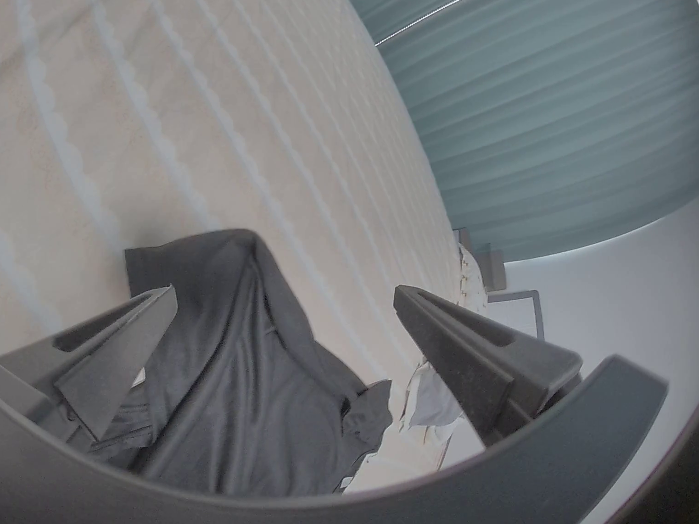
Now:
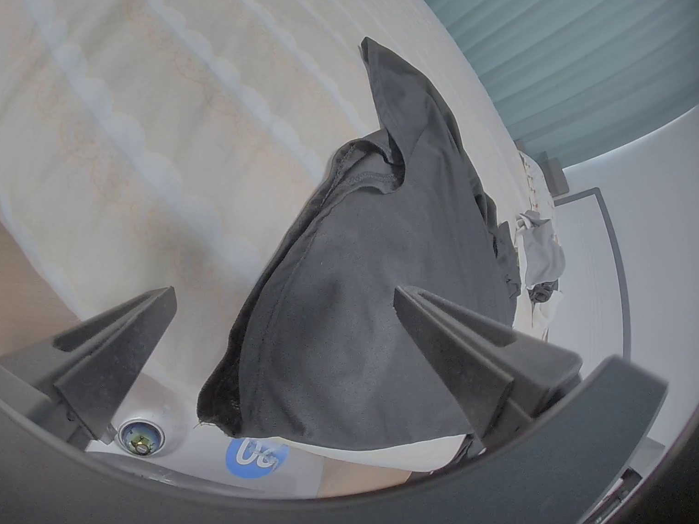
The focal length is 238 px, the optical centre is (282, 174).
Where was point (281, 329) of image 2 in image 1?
out of view
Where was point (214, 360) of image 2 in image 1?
out of view
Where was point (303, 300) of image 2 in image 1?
out of view
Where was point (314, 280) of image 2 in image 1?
out of view
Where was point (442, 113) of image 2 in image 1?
[284, 339]
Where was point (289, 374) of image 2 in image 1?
out of view
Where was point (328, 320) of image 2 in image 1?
out of view
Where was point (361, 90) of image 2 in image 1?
hidden
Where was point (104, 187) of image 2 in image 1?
out of view
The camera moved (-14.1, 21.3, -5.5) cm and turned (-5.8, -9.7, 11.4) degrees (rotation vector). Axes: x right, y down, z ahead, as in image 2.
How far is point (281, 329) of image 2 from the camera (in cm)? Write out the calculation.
Match in image 1: out of view, so can't triangulate
Estimated depth ≈ 10.9 cm
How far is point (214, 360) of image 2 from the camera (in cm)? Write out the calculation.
Match in image 1: out of view, so can't triangulate
Estimated depth ≈ 9.6 cm
